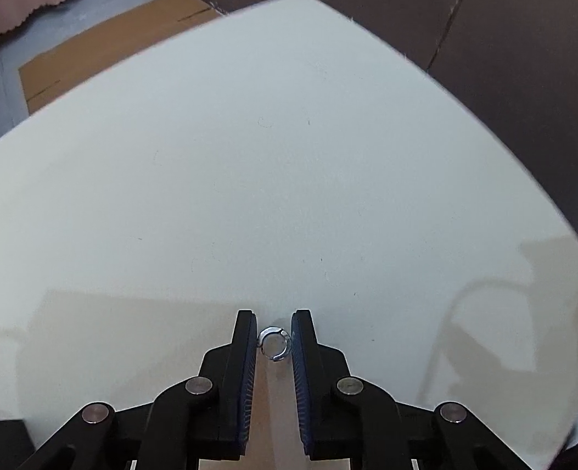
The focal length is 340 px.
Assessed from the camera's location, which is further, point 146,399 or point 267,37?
point 267,37

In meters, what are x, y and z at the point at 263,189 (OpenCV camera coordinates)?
(-0.012, -0.022, 0.160)

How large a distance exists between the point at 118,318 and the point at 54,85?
99.7 cm

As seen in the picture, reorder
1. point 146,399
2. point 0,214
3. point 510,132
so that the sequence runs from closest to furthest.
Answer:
point 146,399 < point 0,214 < point 510,132

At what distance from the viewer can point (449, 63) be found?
0.496m

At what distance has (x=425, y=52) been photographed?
52.2 cm

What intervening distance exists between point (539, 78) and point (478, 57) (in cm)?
11.2

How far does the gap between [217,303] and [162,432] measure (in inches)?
3.09

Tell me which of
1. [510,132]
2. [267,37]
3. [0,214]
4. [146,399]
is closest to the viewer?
[146,399]

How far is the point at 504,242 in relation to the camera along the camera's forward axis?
0.160 metres

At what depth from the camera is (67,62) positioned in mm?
793

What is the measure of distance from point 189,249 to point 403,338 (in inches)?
4.02

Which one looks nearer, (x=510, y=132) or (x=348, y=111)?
(x=348, y=111)

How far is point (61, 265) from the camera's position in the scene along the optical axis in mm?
134

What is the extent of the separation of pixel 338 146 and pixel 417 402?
0.433 ft

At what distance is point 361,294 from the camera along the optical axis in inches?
5.67

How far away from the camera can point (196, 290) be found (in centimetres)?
13.8

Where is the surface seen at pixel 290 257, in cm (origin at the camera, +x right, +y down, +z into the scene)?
(0.1, 1.0, 14.8)

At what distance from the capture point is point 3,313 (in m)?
0.119

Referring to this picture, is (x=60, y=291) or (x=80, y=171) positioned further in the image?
(x=80, y=171)

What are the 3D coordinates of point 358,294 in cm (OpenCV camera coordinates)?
(3.1, 2.6, 14.4)

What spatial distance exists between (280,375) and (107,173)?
130 millimetres

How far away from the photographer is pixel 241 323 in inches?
4.31
